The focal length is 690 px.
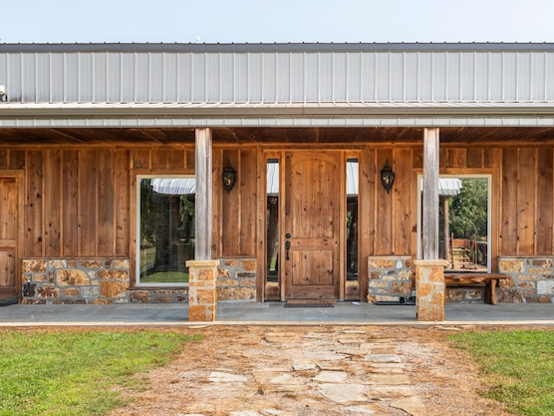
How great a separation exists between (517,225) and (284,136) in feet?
12.4

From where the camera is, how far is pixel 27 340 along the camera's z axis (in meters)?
7.76

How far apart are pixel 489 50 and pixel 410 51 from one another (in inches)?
40.4

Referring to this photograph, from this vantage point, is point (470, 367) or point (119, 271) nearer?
point (470, 367)

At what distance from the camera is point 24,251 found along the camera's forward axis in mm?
10701

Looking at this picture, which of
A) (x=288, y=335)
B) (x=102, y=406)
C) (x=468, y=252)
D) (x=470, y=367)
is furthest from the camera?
(x=468, y=252)

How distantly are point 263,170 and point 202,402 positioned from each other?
537 cm

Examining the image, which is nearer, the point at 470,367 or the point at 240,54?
the point at 470,367

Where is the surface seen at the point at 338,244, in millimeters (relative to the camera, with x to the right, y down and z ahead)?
(929, 539, 10370)

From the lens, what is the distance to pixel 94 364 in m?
6.61

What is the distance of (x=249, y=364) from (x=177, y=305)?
12.6 ft

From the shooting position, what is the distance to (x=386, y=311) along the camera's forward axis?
9.40m

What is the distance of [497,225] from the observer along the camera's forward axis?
33.5 ft

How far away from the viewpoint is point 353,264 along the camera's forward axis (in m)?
10.5

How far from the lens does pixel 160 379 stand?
611 cm

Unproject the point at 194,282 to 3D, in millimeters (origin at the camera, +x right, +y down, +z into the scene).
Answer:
(-989, 898, 8655)

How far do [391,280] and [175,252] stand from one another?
3258 millimetres

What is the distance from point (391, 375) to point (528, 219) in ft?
16.7

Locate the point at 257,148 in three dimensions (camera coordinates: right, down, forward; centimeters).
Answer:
(-28, -90, 1032)

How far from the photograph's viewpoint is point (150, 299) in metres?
10.5

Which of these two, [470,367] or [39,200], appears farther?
[39,200]

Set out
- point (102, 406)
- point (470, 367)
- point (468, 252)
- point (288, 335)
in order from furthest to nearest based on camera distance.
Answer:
point (468, 252) → point (288, 335) → point (470, 367) → point (102, 406)

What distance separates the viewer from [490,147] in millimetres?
10130
